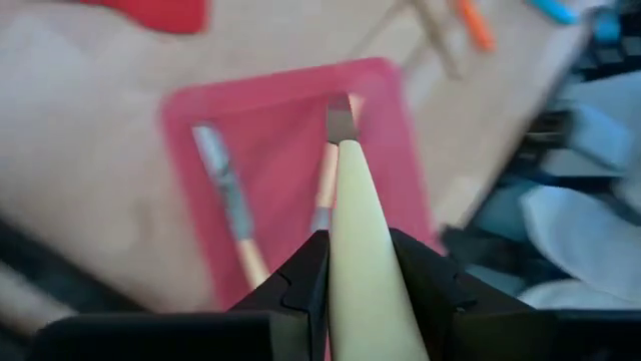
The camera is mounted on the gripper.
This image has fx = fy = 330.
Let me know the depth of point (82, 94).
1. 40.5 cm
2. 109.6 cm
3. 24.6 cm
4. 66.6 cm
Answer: 3
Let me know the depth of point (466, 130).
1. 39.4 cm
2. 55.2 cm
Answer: 1
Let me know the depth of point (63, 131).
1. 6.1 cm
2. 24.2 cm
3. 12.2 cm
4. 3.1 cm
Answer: 2
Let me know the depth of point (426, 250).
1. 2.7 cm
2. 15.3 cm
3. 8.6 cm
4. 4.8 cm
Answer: 3
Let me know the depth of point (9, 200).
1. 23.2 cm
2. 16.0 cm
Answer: 1
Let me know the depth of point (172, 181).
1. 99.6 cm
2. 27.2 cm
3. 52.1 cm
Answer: 2
